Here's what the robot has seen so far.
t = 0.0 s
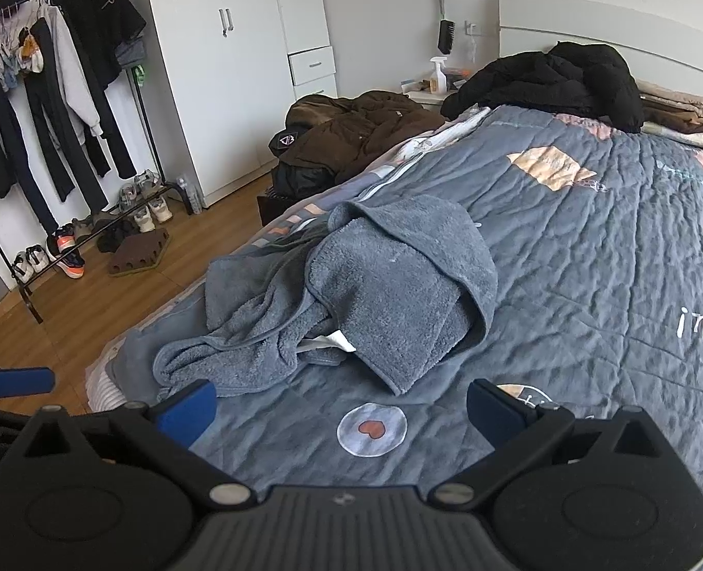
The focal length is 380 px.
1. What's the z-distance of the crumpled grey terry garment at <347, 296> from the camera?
about 39.4 cm
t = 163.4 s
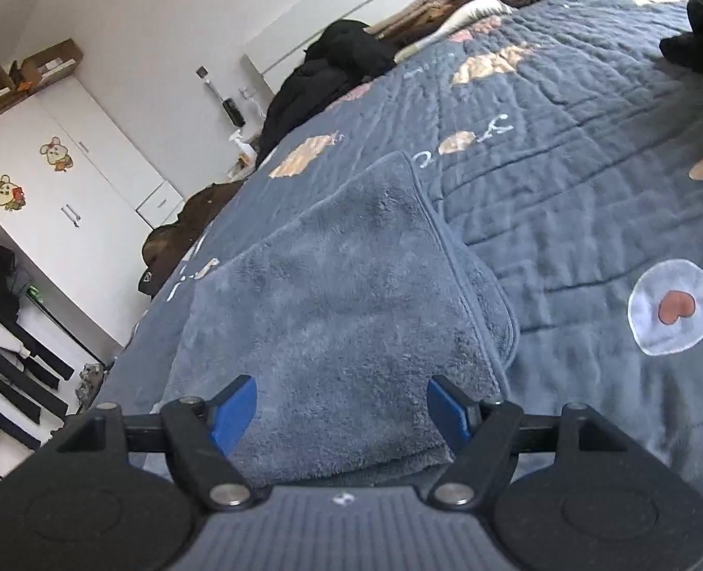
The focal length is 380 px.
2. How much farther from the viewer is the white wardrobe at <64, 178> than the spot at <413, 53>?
about 48.7 cm
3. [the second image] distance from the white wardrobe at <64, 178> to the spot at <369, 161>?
about 209.3 cm
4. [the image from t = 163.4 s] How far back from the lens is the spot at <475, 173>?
about 40.6 cm
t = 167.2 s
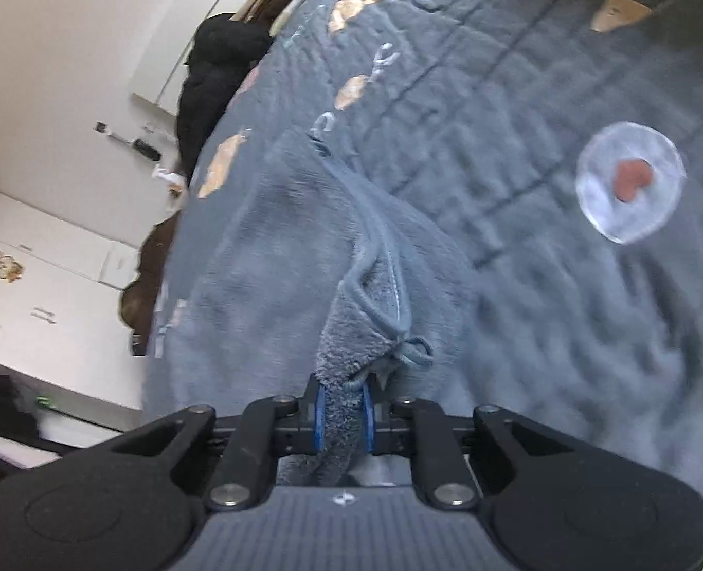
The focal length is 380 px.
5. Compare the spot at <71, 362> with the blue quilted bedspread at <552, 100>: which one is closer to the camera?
the blue quilted bedspread at <552, 100>
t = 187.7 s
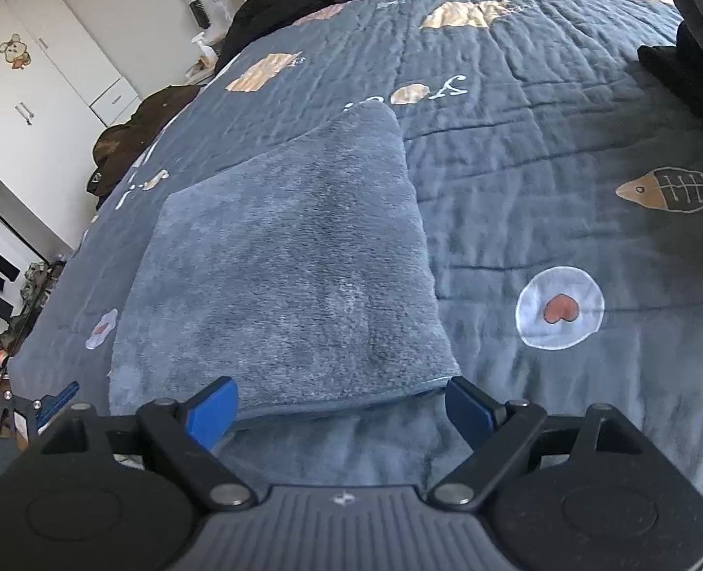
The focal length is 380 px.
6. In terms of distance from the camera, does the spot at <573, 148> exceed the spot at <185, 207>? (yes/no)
no
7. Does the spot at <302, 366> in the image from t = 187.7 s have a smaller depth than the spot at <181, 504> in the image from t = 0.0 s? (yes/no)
no
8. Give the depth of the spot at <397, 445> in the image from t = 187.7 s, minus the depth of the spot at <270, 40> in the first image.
-154.7 cm
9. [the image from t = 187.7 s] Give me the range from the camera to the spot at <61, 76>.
about 153.8 cm
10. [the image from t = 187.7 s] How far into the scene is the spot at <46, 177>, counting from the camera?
about 154.0 cm
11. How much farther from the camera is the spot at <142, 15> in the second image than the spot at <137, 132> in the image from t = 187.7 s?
40.2 cm
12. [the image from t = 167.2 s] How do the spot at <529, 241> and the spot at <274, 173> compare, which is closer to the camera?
the spot at <529, 241>
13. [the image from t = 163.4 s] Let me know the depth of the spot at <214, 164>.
about 230.3 cm
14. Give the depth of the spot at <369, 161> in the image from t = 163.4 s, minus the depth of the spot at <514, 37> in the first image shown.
-74.9 cm
